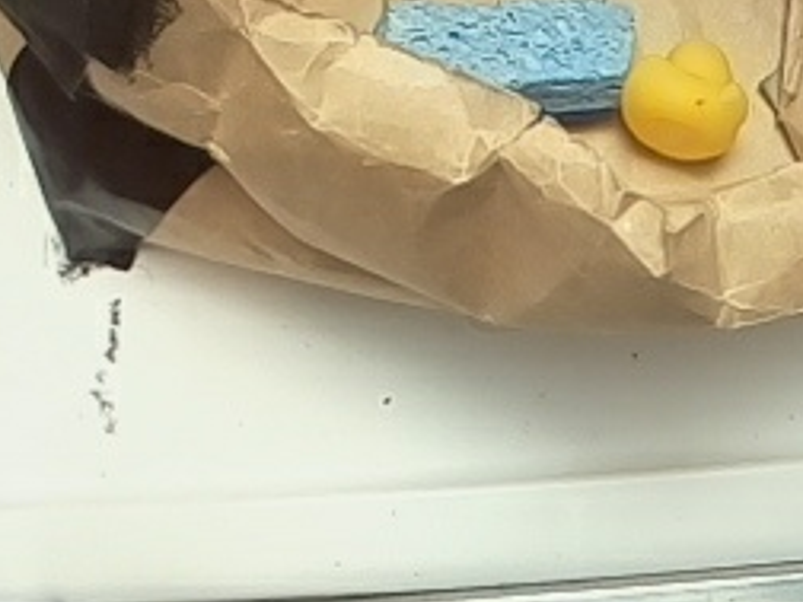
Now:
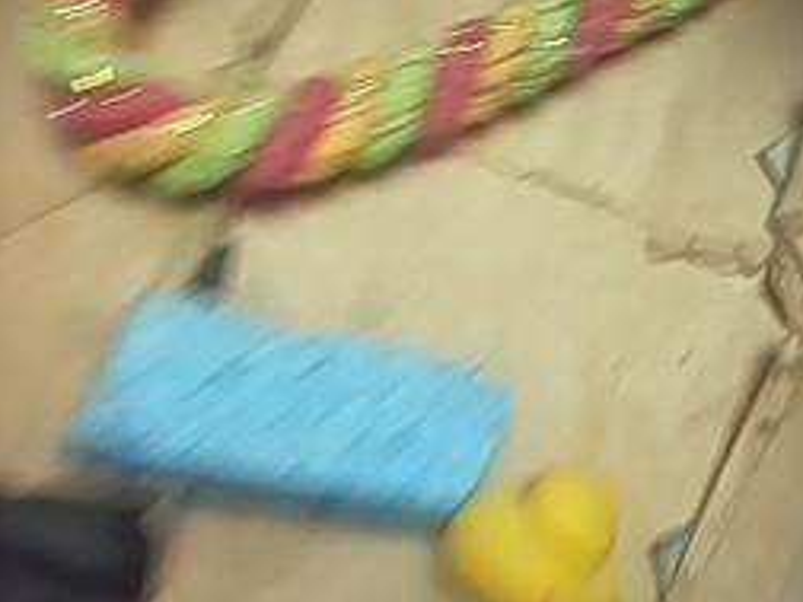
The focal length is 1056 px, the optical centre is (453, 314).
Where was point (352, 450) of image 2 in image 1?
[546, 59]
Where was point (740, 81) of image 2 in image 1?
out of view
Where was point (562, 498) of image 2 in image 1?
[690, 55]
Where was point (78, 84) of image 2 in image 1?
out of view
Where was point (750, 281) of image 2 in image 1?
out of view
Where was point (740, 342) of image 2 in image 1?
out of view
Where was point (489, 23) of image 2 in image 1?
out of view
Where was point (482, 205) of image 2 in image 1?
out of view
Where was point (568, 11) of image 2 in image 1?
out of view
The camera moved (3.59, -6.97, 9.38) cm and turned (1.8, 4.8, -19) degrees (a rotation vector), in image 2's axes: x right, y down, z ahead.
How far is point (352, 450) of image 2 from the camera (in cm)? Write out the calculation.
Same point in image 1: (546, 59)
Lens distortion: small
With the camera's turn undone = (546, 59) rotated by (-1.8, -4.8, 19) degrees = (530, 124)
Parallax in y = 124 - 450 = -326 px
Pixels from centre = 124 - 314 = -190 px
Depth = (focal length * move down - pixels from centre * move ahead) / parallax = (1056 * (-6.97) - (-190) * 9.38) / (-326) = (-7360.32 - (-1782.2)) / (-326) = -5578.12 / (-326) = 17.1 cm
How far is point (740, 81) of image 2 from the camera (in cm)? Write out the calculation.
Same point in image 1: out of view, so can't triangulate
Depth: about 21.0 cm
